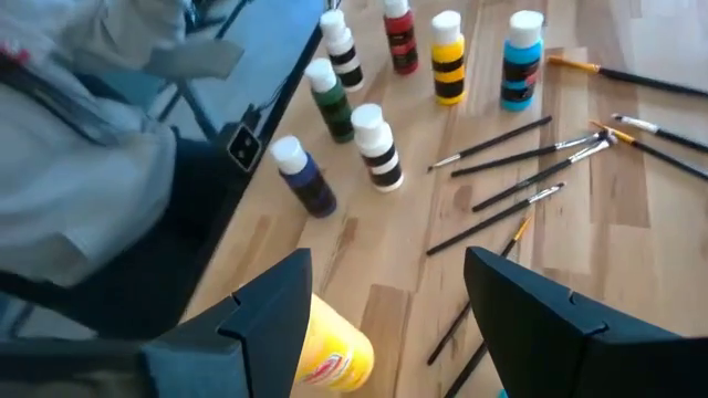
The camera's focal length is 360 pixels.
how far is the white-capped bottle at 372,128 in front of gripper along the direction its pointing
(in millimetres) 206 mm more.
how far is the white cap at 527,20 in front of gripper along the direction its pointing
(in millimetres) 253 mm more.
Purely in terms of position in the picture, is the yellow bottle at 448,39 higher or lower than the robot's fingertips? The yellow bottle at 448,39 is higher in the picture.
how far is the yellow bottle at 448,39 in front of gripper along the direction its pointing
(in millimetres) 286 mm more.
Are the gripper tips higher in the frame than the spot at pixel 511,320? Yes.
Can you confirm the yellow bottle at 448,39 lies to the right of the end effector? Yes.
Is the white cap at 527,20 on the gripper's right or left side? Right.
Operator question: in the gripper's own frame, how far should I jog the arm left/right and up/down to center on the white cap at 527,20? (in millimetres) You'd move 135 mm to the right and 93 mm up.
